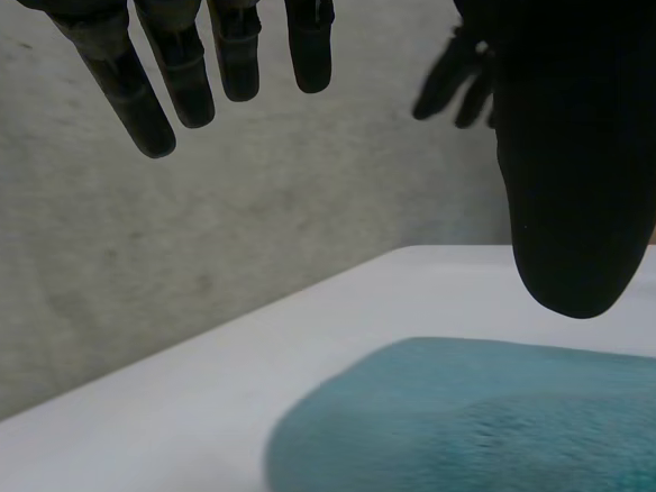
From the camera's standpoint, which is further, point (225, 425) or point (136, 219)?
point (136, 219)

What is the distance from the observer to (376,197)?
0.895 m

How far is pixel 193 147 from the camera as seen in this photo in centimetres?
65.6

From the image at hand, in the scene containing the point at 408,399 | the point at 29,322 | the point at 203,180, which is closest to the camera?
the point at 408,399

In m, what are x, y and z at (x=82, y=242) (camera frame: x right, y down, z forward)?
(-0.318, -0.005, 0.564)

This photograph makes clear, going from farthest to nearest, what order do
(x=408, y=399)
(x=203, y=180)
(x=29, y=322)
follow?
(x=203, y=180) > (x=29, y=322) > (x=408, y=399)

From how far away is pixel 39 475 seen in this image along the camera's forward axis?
38.1cm

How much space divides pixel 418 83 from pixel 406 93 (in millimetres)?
53

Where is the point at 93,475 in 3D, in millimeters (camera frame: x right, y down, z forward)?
(-192, 188, 357)

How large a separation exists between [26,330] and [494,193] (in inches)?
41.94

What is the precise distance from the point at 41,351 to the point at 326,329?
0.354 m

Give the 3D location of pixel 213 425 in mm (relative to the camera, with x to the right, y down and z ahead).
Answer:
(-101, 159, 389)

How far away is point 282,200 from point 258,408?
42.0cm

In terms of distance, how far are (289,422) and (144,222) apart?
1.252 feet

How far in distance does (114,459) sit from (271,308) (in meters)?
0.359

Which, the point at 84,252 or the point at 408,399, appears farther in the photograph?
the point at 84,252

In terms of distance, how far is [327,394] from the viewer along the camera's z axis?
1.266 feet

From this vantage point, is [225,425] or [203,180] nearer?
[225,425]

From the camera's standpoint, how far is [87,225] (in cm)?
56.7

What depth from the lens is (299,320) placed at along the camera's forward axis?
0.625 metres

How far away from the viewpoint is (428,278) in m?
0.678

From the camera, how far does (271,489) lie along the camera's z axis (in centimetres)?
28.8

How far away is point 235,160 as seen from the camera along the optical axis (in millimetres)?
698
